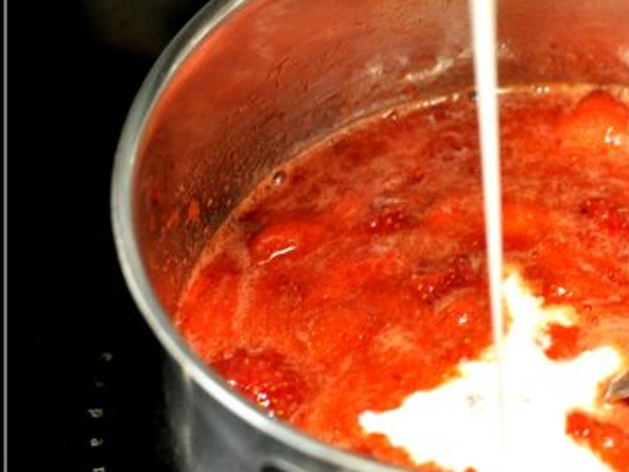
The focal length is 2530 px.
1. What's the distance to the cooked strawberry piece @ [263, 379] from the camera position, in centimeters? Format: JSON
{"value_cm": 59.8}
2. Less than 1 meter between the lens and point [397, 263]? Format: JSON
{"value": true}
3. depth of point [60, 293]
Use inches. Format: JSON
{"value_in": 25.7}
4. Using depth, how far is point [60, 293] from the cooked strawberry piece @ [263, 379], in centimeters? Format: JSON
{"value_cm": 8.2}
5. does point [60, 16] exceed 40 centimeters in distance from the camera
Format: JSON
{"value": true}
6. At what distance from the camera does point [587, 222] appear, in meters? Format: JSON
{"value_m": 0.646}
